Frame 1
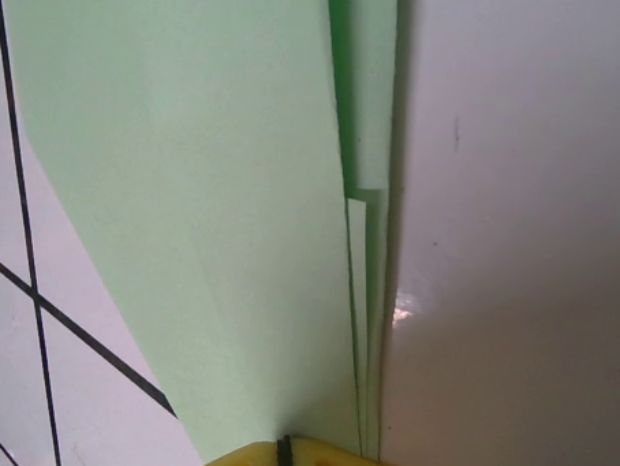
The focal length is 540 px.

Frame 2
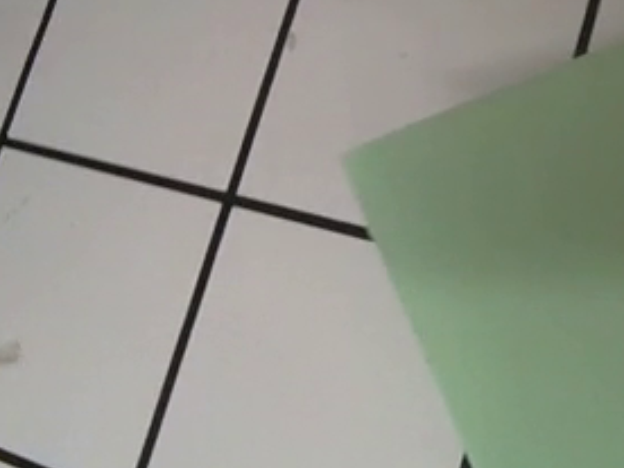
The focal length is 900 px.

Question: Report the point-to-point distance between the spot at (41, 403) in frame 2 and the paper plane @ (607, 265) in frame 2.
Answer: ~18.9 cm

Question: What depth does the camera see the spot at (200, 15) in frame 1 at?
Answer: ~7.9 cm

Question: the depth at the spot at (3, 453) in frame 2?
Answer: ~31.3 cm

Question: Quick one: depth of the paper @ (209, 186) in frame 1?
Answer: ~8.7 cm

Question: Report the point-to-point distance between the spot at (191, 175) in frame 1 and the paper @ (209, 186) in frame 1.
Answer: ~0.4 cm

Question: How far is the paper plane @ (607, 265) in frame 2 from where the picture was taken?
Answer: ~23.9 cm

